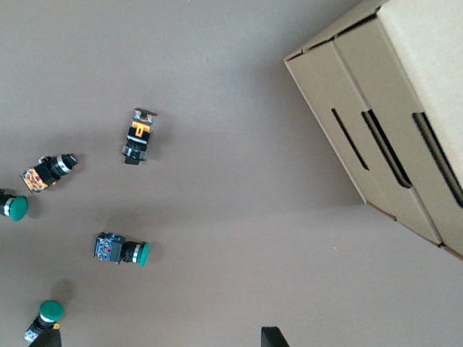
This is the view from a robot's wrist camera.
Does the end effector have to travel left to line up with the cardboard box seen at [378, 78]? no
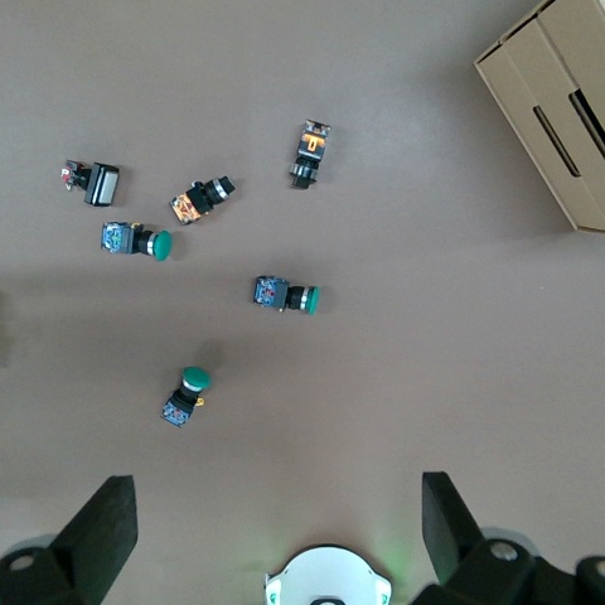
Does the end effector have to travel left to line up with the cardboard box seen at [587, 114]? no
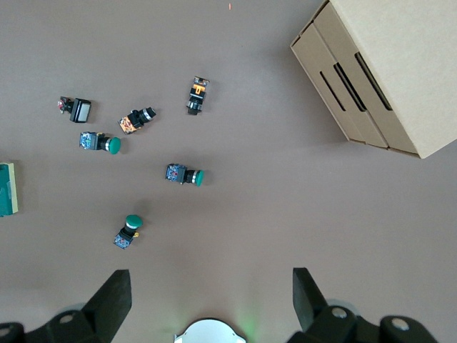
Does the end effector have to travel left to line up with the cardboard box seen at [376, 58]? no
